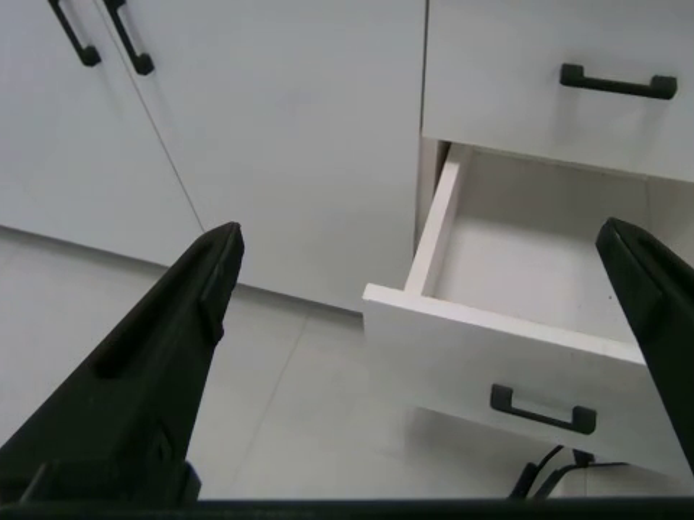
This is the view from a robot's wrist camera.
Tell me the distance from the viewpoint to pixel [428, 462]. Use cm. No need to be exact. 80 centimetres
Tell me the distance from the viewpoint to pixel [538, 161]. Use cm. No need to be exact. 75 centimetres
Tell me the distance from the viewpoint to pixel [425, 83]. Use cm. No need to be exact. 51 centimetres
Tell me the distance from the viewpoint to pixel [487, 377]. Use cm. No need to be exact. 44 centimetres
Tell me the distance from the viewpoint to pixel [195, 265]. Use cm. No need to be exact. 11 centimetres
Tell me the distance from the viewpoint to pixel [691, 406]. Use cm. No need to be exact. 9 centimetres
